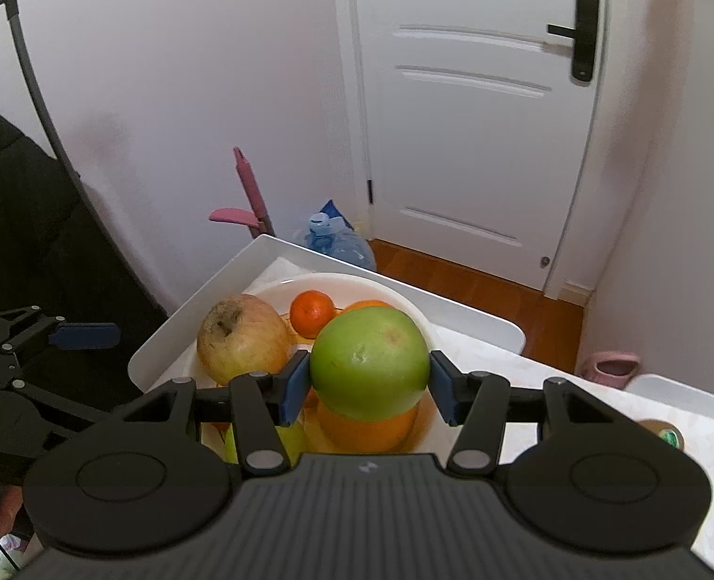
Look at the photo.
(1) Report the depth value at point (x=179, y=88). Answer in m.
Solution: 0.598 meters
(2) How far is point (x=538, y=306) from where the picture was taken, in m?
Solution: 1.214 meters
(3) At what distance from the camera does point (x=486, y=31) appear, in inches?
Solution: 28.6 inches
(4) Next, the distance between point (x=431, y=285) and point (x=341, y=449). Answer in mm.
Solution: 1181 millimeters
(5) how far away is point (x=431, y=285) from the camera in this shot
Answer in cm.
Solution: 134.4 centimeters
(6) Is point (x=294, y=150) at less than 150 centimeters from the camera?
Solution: Yep
